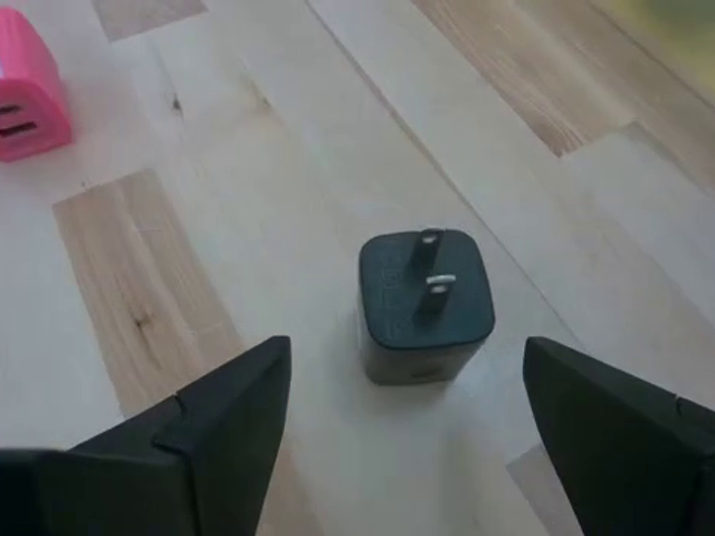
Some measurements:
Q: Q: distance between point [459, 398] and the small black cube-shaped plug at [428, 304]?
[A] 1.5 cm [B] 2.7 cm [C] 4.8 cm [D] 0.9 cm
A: C
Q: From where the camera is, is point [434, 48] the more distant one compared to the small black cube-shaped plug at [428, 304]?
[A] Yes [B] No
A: A
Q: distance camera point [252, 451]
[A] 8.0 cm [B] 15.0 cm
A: A
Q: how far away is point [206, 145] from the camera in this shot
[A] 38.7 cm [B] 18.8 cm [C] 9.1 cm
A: B
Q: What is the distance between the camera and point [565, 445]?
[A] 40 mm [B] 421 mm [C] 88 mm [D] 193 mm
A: C
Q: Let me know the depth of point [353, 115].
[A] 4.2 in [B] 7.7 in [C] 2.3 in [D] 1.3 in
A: B
